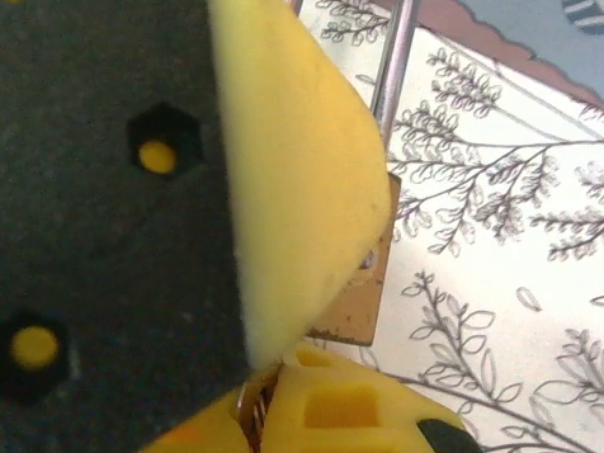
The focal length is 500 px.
- Which side of the padlock at x=362, y=312, left or right, should a spoon go if it must sit between the padlock at x=362, y=312 and the key at x=251, y=418 in the picture?
- Left.
- In pixel coordinates with the origin at the top-left and y increasing downward, which has the smaller y value: the key at x=251, y=418 or the padlock at x=362, y=312?
- The padlock.
